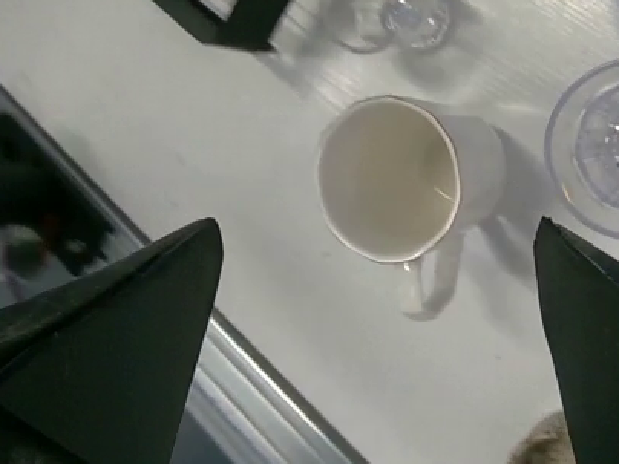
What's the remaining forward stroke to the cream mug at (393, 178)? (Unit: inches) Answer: about 5.5 inches
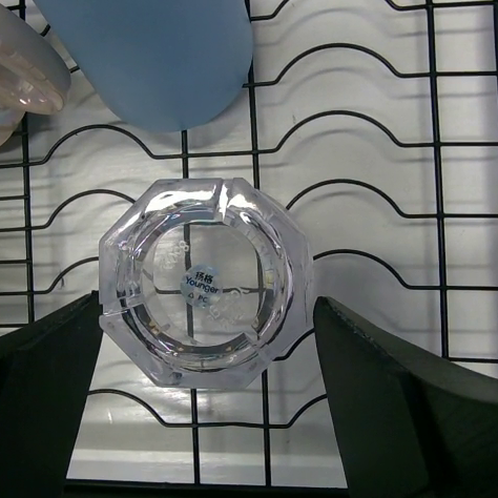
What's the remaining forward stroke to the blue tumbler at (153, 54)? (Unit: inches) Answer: about 2.8 inches
